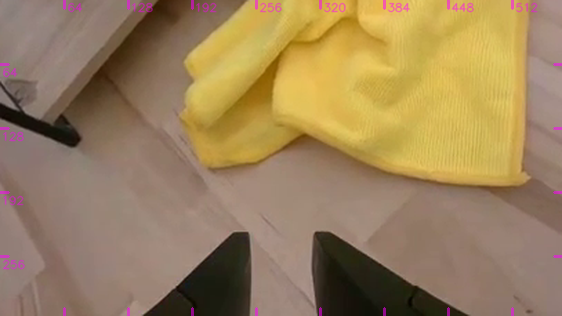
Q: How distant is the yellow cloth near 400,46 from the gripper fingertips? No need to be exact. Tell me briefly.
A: That's about 19 cm.
